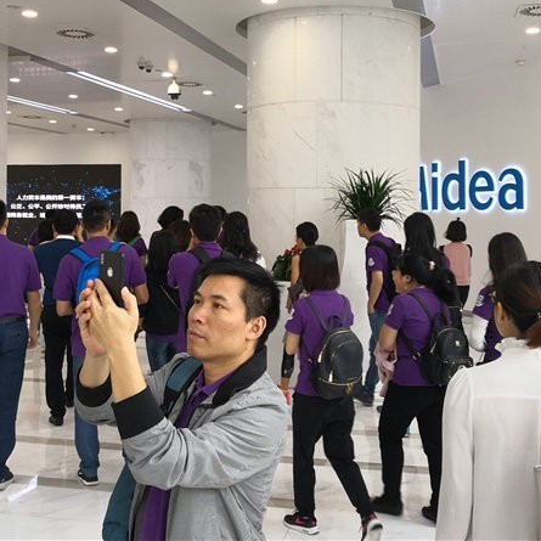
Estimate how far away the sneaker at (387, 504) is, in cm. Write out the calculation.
Edges: (372, 502), (403, 508)
Physical size across the line of sight: about 18.0 cm
Size in the image = sqrt((403 - 372)^2 + (508 - 502)^2) = 32 px
Focal length: about 760 px
Depth = focal length * physical size / size in the image = 760 * 18.0 / 32 = 427.5 cm
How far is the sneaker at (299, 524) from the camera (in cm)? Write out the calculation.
Edges: (283, 519), (319, 529)
Physical size across the line of sight: about 19.9 cm
Size in the image = sqrt((319 - 283)^2 + (529 - 519)^2) = 37 px
Depth = focal length * physical size / size in the image = 760 * 19.9 / 37 = 408.8 cm
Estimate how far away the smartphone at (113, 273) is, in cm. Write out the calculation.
Edges: (118, 247), (118, 306)
Physical size across the line of sight: about 11.6 cm
Size in the image = 306 - 247 = 59 px
Depth = focal length * physical size / size in the image = 760 * 11.6 / 59 = 149.4 cm
